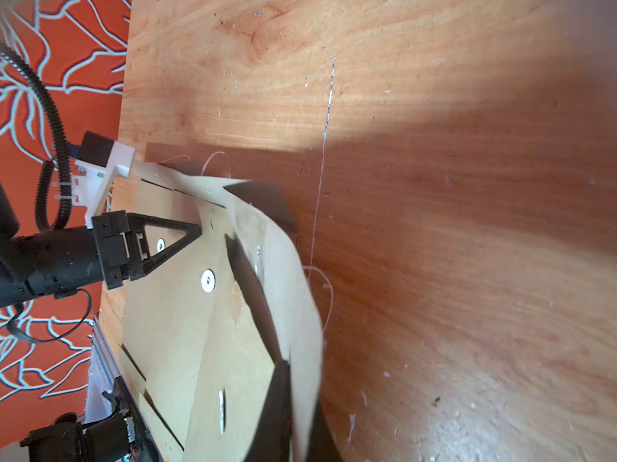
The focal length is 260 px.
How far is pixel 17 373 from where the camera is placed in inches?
21.44

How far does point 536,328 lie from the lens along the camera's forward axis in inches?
5.48

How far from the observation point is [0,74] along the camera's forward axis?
1.367 feet

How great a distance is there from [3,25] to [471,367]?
784mm

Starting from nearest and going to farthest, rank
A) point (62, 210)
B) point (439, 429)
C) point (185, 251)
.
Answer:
point (439, 429), point (62, 210), point (185, 251)

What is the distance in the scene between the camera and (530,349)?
0.14 meters

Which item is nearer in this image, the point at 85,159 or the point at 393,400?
the point at 393,400

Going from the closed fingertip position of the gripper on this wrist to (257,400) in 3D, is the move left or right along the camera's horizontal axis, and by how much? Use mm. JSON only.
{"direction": "left", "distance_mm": 44}

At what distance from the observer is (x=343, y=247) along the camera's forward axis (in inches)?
8.05

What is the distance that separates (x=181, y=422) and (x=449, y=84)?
45.0cm

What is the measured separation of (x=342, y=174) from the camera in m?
0.20

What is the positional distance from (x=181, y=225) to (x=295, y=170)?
170mm

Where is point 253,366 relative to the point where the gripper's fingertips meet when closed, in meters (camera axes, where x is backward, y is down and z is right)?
(-0.157, 0.075, -0.048)

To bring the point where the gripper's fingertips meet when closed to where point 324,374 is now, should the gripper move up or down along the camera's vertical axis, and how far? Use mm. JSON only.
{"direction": "down", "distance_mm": 60}

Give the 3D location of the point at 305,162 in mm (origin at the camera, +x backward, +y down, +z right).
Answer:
(-228, -57, -4)

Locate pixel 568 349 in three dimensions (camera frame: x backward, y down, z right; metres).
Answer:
(-0.133, 0.052, 0.122)

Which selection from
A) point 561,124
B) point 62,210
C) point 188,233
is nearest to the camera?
point 561,124

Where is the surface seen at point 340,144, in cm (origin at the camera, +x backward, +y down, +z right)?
(-20.7, -6.4, 2.4)

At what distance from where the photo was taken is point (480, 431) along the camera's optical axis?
0.15 m

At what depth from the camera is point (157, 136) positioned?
1.347ft

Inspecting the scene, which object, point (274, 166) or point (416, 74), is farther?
point (274, 166)

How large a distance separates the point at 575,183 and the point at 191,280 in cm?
35.7

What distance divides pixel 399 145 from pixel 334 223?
7.0 centimetres

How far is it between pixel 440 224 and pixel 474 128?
2.13 inches

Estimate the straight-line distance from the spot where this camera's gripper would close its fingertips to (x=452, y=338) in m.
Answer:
0.11

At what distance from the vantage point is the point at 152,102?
426 millimetres

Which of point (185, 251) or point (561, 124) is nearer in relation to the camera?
point (561, 124)
